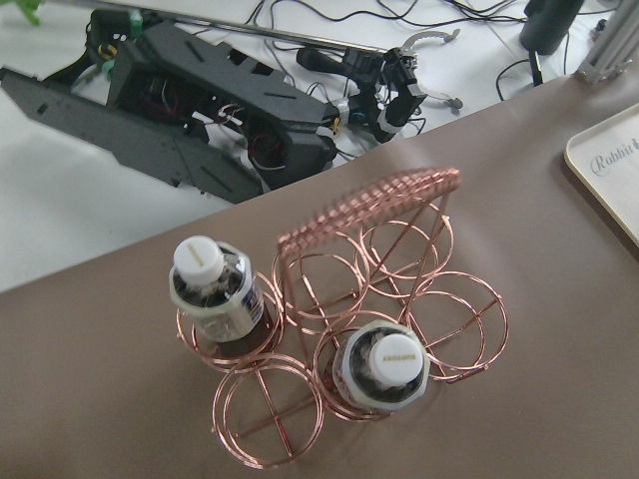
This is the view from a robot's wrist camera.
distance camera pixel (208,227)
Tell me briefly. I'd estimate 22.8 in.
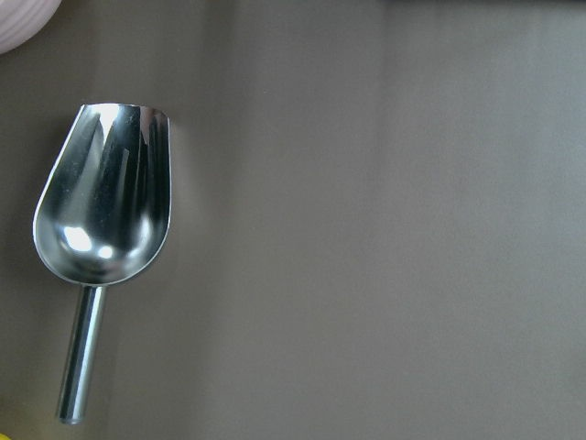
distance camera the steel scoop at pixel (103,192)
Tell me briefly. I'd estimate 13.0 in.
